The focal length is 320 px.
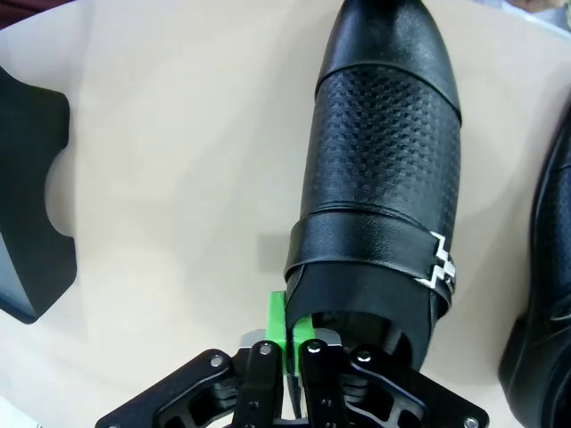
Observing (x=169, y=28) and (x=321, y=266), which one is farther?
(x=169, y=28)

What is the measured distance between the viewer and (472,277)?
203mm

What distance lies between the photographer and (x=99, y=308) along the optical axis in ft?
0.844

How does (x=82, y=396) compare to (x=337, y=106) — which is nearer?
(x=337, y=106)

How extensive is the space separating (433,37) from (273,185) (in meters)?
0.133

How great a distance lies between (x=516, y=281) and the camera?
0.651ft

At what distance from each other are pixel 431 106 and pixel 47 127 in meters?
0.257

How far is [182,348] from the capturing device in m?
0.252

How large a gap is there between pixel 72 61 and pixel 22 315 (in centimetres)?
21.5

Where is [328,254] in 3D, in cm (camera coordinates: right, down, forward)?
(1.6, 1.3, 11.7)

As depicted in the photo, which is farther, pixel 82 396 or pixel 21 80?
pixel 82 396

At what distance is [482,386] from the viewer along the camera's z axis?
223 millimetres

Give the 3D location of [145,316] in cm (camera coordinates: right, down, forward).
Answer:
(-11.8, 8.2, 25.0)

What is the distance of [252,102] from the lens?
19.7cm

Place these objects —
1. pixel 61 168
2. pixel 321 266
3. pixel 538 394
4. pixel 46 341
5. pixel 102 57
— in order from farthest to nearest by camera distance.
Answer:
pixel 46 341
pixel 61 168
pixel 102 57
pixel 538 394
pixel 321 266

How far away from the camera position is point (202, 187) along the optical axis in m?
0.215

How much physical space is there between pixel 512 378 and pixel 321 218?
212 mm

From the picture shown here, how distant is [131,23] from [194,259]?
186 millimetres

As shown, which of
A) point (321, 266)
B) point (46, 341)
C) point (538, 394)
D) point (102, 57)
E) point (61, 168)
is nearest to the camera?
point (321, 266)

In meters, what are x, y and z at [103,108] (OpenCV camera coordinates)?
(-0.139, -0.086, 0.211)

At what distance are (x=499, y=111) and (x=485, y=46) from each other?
4.6 centimetres

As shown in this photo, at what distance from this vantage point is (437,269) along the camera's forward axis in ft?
0.377

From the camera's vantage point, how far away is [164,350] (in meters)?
0.256
